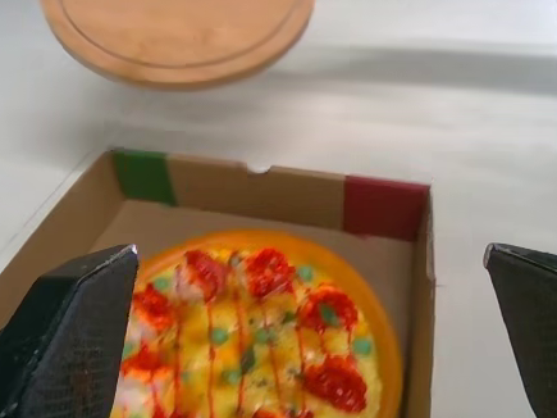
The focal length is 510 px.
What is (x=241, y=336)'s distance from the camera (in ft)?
0.881

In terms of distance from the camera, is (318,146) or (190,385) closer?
(190,385)

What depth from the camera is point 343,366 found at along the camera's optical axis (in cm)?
24.8

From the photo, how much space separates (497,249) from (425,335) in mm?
157

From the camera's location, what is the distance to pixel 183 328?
27.3 centimetres

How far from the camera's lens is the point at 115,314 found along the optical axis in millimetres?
86

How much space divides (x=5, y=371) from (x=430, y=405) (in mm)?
195

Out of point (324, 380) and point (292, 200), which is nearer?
point (324, 380)

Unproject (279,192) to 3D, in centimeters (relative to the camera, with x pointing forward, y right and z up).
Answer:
(33.5, 0.1, 1.0)

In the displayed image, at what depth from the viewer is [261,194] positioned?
0.340 metres

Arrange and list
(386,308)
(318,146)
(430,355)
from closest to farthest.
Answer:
(430,355) < (386,308) < (318,146)

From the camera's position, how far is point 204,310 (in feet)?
0.918

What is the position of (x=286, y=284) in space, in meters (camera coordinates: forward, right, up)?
(0.288, 0.004, -0.043)

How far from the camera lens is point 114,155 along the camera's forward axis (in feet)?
1.154

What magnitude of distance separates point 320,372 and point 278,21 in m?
0.228

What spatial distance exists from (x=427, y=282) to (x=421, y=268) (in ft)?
0.052

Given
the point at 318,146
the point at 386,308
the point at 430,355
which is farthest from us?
the point at 318,146

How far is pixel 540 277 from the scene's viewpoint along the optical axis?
8.3 cm

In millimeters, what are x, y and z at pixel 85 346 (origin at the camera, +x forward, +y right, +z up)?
(72, -28, -20)

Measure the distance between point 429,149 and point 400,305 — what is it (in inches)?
6.14

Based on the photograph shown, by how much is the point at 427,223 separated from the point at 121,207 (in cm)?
21.8

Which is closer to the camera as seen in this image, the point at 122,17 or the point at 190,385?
the point at 190,385

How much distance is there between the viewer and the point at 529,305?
8.6 cm
